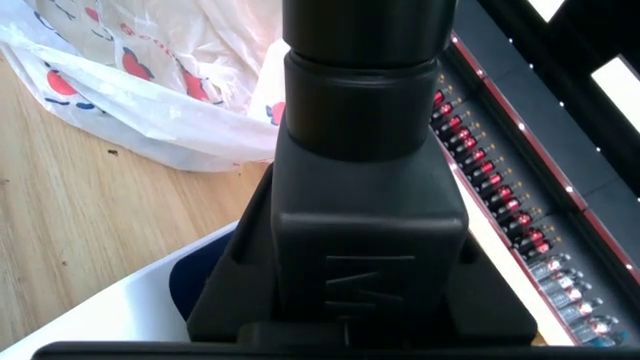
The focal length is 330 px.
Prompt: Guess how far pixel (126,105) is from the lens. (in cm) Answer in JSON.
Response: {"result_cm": 18.1}

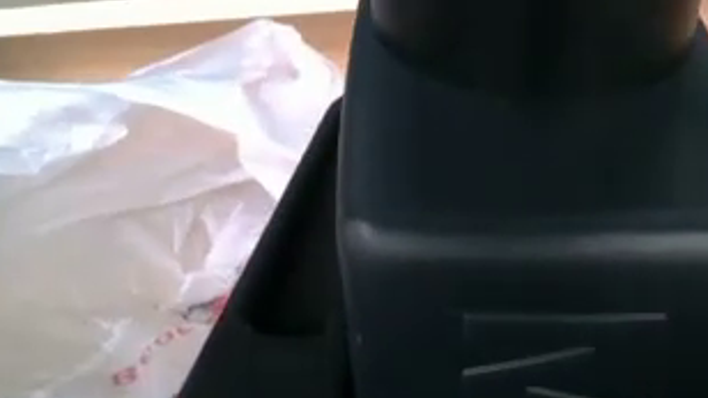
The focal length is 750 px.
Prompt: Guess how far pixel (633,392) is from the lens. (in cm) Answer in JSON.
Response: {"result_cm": 6.5}

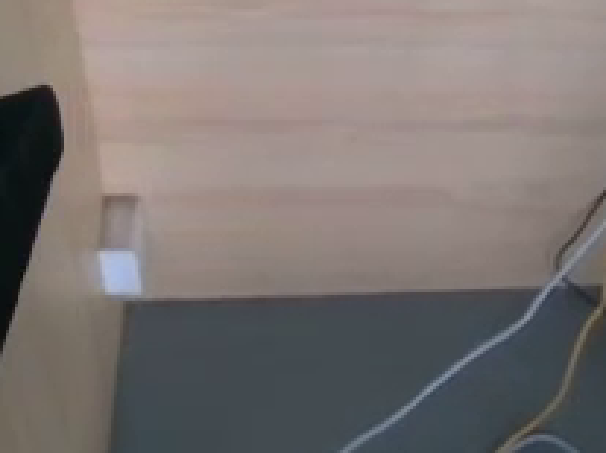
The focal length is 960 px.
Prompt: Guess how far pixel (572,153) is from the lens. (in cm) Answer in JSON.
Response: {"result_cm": 110.0}

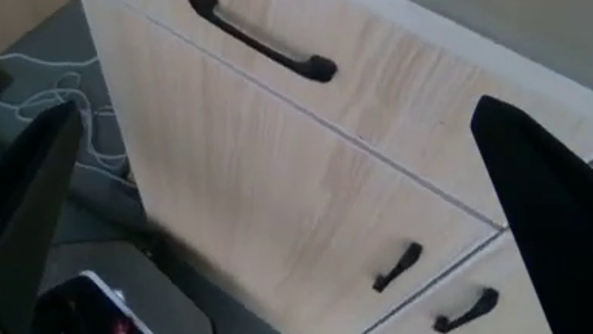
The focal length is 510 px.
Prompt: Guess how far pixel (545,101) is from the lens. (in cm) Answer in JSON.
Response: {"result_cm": 28.5}

